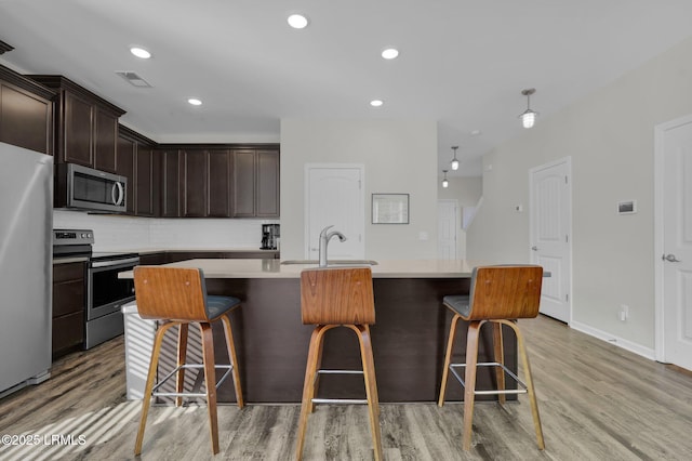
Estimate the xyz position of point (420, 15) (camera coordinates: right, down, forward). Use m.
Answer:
(0.52, -1.51, 2.39)

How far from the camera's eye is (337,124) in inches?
177

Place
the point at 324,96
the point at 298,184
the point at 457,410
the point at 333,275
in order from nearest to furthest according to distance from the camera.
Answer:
the point at 333,275 → the point at 457,410 → the point at 324,96 → the point at 298,184

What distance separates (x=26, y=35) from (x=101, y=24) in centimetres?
68

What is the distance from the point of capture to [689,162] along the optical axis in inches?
107

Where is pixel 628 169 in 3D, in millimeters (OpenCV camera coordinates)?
(2698, -583, 3250)

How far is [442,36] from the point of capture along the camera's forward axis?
2621mm

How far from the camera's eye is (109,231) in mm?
4414

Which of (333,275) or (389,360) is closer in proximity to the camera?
(333,275)

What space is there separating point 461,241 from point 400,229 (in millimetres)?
5264

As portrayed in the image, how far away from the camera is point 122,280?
12.3 feet

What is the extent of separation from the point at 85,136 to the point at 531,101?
4.83m

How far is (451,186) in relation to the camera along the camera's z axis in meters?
9.12

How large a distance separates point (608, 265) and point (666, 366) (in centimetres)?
102

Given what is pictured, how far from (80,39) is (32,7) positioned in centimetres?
38

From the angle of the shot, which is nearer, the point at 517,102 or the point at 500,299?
the point at 500,299

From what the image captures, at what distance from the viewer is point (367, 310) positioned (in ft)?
5.41

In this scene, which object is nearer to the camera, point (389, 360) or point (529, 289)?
point (529, 289)

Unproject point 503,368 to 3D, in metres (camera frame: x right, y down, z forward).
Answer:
(0.90, 0.79, 1.95)

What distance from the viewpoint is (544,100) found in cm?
386

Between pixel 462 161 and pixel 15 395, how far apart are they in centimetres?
715

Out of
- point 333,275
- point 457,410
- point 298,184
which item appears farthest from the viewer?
point 298,184

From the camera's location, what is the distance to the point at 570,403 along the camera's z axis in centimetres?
219
